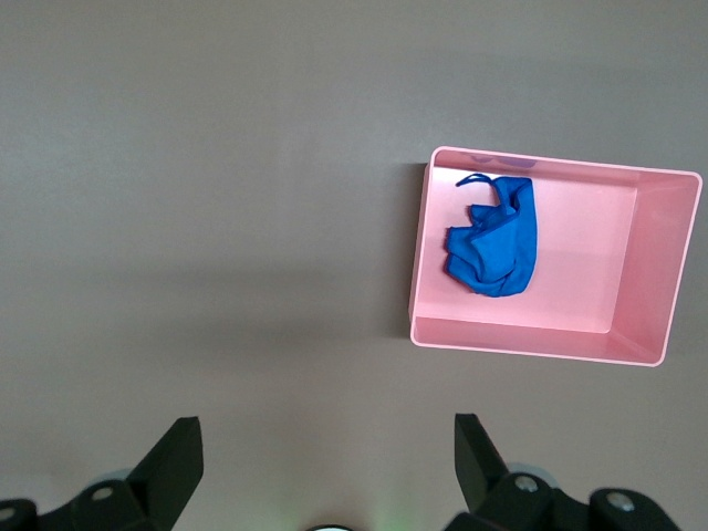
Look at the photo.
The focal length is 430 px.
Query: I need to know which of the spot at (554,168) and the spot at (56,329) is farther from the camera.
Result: spot at (56,329)
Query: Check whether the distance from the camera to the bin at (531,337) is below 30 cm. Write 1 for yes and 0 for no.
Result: 0
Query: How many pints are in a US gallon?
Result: 8 pints
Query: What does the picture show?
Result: A crumpled blue cloth lies in a pink rectangular bin on a plain grey surface, with black gripper fingers at the bottom edge.
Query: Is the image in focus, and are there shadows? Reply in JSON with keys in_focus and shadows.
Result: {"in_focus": true, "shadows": true}
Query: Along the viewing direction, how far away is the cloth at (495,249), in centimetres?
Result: 56.8
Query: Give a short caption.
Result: Blue cloth in a pink bin
